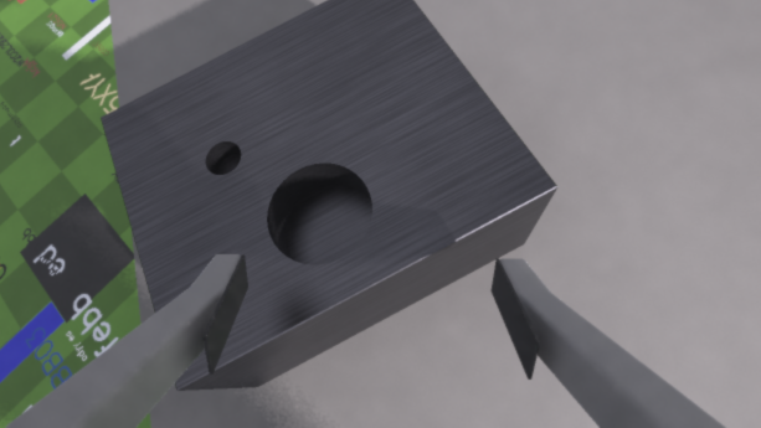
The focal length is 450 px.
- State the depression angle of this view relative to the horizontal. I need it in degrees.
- 69°
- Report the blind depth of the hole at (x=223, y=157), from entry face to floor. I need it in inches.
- 0.4 inches
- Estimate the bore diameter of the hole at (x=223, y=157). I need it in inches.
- 0.6 inches
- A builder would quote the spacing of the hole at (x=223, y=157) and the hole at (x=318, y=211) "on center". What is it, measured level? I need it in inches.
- 1.9 inches
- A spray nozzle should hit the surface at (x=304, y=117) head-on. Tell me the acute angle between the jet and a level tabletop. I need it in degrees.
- 90°
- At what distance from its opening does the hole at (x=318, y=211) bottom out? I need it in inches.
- 0.8 inches
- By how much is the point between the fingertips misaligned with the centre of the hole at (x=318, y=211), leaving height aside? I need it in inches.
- 1.5 inches
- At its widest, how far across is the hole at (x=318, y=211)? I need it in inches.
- 1.6 inches
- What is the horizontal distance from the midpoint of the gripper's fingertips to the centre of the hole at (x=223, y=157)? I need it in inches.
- 3.4 inches
